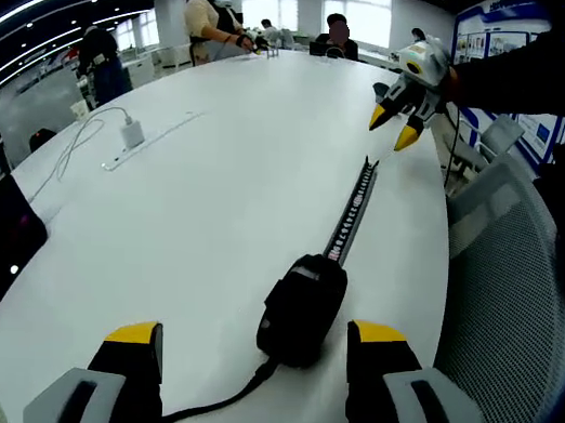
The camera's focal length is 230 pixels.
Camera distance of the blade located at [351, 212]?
approx. 11.3 in

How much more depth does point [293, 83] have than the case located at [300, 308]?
approx. 24.2 in

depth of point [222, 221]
approx. 11.1 in

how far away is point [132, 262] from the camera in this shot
approx. 8.9 in

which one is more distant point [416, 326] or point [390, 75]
point [390, 75]

